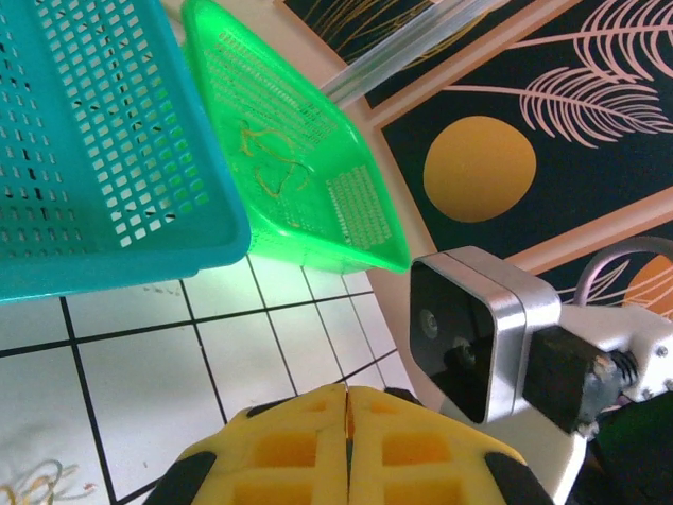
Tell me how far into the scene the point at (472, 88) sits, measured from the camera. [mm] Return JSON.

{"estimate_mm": 704}

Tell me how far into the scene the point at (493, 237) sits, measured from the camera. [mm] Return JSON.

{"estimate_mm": 686}

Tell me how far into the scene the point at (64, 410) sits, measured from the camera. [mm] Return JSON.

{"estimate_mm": 239}

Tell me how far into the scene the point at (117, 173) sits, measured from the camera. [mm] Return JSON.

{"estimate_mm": 304}

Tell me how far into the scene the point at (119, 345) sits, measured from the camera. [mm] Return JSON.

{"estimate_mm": 285}

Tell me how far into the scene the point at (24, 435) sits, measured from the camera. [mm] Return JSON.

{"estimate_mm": 219}

